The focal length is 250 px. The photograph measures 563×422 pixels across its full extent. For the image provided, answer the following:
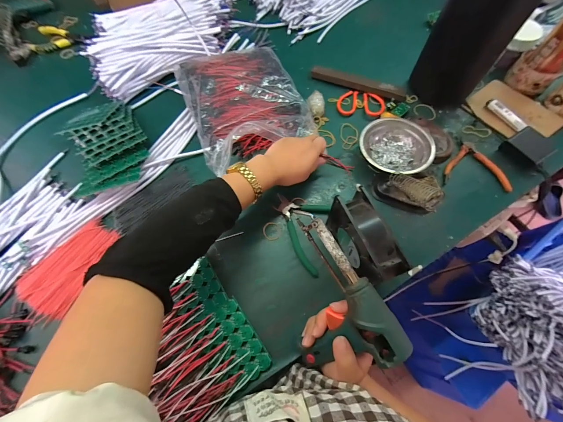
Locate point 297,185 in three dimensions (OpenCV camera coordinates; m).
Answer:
(0.031, -0.047, 0.463)

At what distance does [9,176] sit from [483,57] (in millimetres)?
936

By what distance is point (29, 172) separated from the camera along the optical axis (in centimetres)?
51.3

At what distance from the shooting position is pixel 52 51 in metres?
0.634

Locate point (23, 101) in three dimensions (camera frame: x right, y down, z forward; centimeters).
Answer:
(-82.0, -34.8, 79.6)

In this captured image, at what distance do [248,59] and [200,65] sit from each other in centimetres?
10.0

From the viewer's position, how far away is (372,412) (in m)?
0.227

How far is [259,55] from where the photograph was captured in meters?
0.544

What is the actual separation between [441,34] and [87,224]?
0.723 m

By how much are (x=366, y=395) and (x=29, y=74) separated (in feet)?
3.158

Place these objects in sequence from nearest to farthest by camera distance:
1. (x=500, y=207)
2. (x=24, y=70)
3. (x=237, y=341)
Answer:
(x=237, y=341)
(x=500, y=207)
(x=24, y=70)

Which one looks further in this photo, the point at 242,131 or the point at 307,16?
the point at 307,16

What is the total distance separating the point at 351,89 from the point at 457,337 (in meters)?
0.711

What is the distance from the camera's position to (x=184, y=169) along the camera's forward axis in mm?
483

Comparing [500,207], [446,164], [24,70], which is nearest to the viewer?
[500,207]

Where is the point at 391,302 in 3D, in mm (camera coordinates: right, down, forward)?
(374, 310, 850)

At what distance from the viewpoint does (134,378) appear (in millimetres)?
203

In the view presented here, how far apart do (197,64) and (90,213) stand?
35.5 centimetres

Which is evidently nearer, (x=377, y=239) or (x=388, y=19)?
(x=377, y=239)

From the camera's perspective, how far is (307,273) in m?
0.403

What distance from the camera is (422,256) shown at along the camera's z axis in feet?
1.349

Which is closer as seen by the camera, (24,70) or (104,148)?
(104,148)

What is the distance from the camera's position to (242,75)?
19.75 inches
